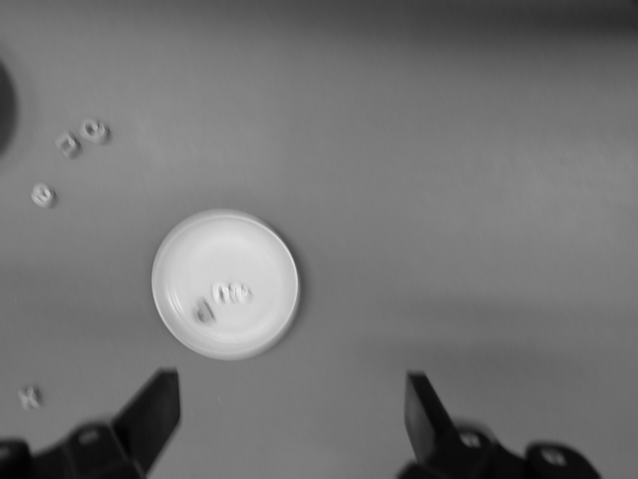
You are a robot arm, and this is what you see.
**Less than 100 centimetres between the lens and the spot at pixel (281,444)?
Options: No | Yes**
Yes

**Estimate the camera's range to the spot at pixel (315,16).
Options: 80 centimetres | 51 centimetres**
51 centimetres

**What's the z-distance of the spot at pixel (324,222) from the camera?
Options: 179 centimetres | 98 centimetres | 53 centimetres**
53 centimetres

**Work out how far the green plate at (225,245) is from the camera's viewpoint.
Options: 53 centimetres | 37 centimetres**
53 centimetres

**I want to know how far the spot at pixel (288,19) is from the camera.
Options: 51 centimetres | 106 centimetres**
51 centimetres

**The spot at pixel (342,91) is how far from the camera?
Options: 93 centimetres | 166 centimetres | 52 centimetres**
52 centimetres

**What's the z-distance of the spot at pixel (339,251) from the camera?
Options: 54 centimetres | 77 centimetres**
54 centimetres

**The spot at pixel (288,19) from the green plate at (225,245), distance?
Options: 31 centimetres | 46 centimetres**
31 centimetres

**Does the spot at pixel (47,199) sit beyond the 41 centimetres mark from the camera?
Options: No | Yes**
Yes

